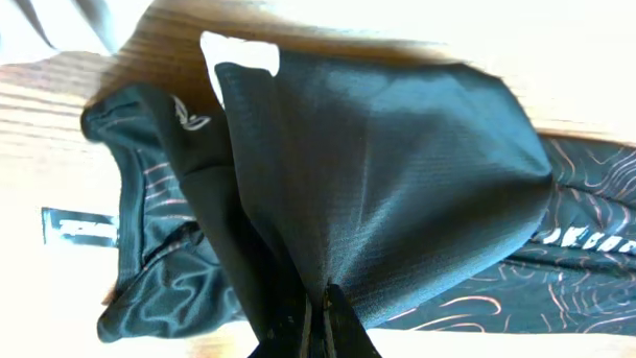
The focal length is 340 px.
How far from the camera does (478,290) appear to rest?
0.33 meters

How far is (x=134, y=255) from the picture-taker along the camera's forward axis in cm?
22.9

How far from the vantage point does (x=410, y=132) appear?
0.20 meters

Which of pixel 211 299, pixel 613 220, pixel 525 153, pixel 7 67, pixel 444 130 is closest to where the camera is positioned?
pixel 7 67

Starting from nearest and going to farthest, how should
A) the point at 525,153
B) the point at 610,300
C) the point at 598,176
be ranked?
1. the point at 525,153
2. the point at 598,176
3. the point at 610,300

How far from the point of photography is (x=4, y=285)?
0.780 ft

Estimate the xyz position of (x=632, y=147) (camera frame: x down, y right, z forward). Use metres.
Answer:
(-0.025, 0.251, 0.267)

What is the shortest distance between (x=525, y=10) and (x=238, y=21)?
0.16 meters

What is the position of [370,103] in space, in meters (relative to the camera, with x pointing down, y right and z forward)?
(-0.042, 0.029, 0.187)

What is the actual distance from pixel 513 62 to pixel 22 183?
301mm

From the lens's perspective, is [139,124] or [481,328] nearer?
[139,124]

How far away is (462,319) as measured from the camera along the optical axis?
36.8cm

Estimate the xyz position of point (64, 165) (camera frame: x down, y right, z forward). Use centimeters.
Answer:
(-0.8, -14.6, 19.4)

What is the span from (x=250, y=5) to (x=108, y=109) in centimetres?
8.8

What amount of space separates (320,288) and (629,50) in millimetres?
260

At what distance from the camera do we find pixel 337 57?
177mm

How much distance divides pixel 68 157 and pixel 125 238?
2.48 inches

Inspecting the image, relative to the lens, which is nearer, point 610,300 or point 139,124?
point 139,124

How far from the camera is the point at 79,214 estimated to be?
21.5cm

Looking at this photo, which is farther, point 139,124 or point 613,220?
point 613,220

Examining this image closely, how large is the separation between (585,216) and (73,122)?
38.9cm

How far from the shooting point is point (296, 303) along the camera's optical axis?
77mm

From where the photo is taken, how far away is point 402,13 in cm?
17.8
